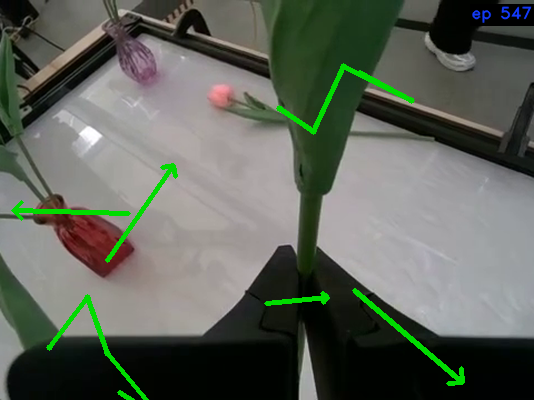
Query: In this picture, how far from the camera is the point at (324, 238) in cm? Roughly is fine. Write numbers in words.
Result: forty centimetres
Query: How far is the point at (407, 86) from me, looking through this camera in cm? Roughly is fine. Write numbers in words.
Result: one hundred sixty-seven centimetres
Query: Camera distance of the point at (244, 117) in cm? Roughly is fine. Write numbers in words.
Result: fifty-four centimetres
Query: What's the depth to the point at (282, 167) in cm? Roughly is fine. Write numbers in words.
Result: forty-seven centimetres
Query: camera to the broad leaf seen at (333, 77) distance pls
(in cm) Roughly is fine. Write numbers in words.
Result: seven centimetres
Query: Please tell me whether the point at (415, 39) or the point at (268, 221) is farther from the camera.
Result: the point at (415, 39)
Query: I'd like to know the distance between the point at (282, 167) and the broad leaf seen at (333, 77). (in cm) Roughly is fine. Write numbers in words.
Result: forty centimetres
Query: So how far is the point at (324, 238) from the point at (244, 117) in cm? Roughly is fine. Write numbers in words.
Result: twenty-four centimetres
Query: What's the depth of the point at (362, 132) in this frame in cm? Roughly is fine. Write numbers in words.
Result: forty-six centimetres
